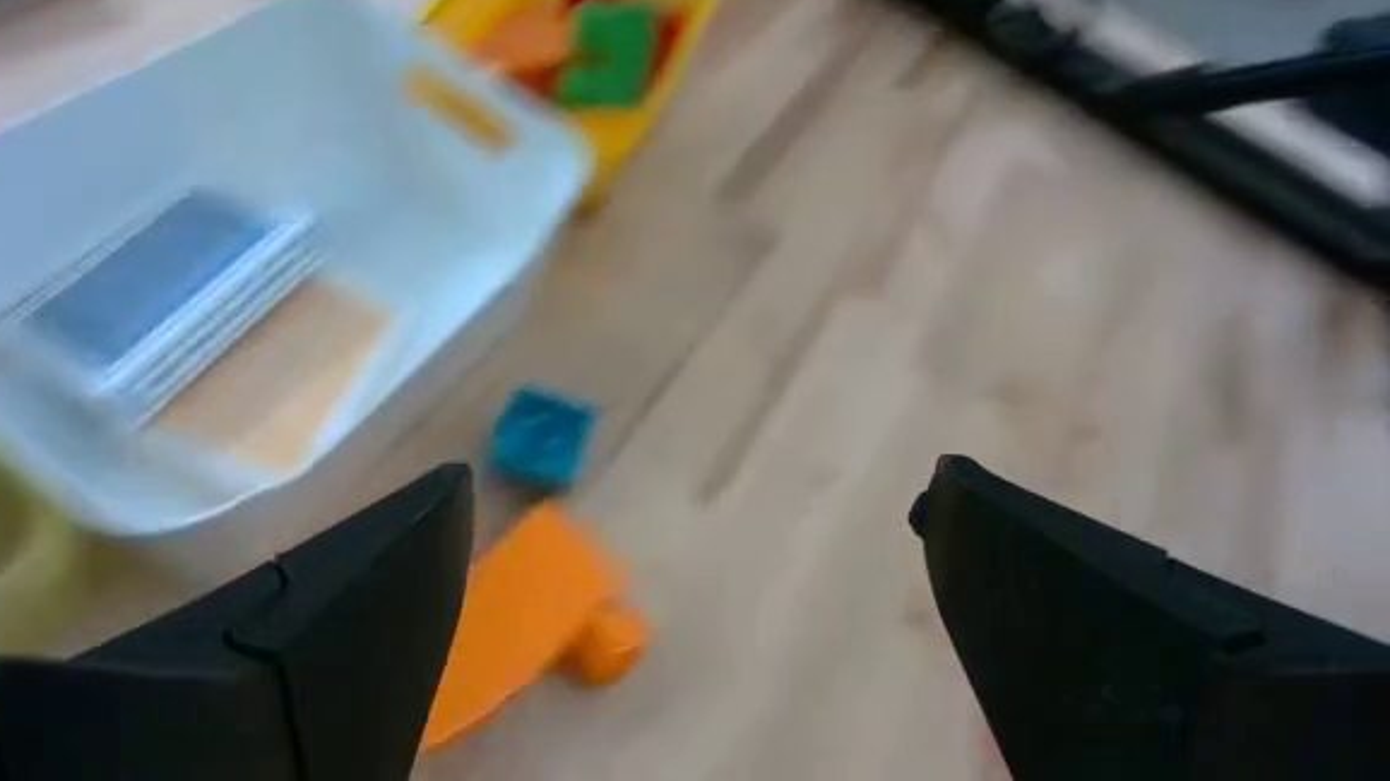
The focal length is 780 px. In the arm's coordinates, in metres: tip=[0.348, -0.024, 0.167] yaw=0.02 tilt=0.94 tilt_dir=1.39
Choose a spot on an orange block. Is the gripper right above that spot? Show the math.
Orange block: at (549, 616)
Going straight down, the gripper lands at: (530, 683)
Error right in the image ≈ 0.004 m
Error up in the image ≈ 0.020 m
Image right, in the arm's axes = (cos(yaw), sin(yaw)) = (cos(0.02), sin(0.02)) = (1.000, 0.020)
Image up, in the arm's axes = (-sin(yaw), cos(yaw)) = (-0.020, 1.000)
Move = error right · image right + error up · image up = 0.004 · (1.000, 0.020) + 0.020 · (-0.020, 1.000) = (0.004, 0.020) m
Target = tip + move = (0.348, -0.024) + (0.004, 0.020) = (0.352, -0.004) m
Length of the move = √(0.004² + 0.020²) = 0.02040 m
Lined up (within 0.02 m)? 0.02040 ≥ 0.02, so no
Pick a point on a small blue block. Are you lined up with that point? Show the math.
Small blue block: at (542, 428)
Going straight down, the gripper lands at: (530, 683)
Error right in the image ≈ 0.001 m
Error up in the image ≈ 0.091 m
Image right, in the arm's axes = (cos(yaw), sin(yaw)) = (cos(0.02), sin(0.02)) = (1.000, 0.020)
Image up, in the arm's axes = (-sin(yaw), cos(yaw)) = (-0.020, 1.000)
Move = error right · image right + error up · image up = 0.001 · (1.000, 0.020) + 0.091 · (-0.020, 1.000) = (-0.001, 0.091) m
Target = tip + move = (0.348, -0.024) + (-0.001, 0.091) = (0.347, 0.067) m
Length of the move = √((-0.001)² + 0.091²) = 0.091 m
Lined up (within 0.02 m)? 0.091 ≥ 0.02, so no
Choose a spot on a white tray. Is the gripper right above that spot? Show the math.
White tray: at (270, 116)
Going straight down, the gripper lands at: (530, 683)
Error right in the image ≈ -0.122 m
Error up in the image ≈ 0.212 m
Image right, in the arm's axes = (cos(yaw), sin(yaw)) = (cos(0.02), sin(0.02)) = (1.000, 0.020)
Image up, in the arm's axes = (-sin(yaw), cos(yaw)) = (-0.020, 1.000)
Move = error right · image right + error up · image up = -0.122 · (1.000, 0.020) + 0.212 · (-0.020, 1.000) = (-0.126, 0.210) m
Target = tip + move = (0.348, -0.024) + (-0.126, 0.210) = (0.222, 0.186) m
Length of the move = √((-0.126)² + 0.210²) = 0.245 m
Lined up (within 0.02 m)? 0.245 ≥ 0.02, so no
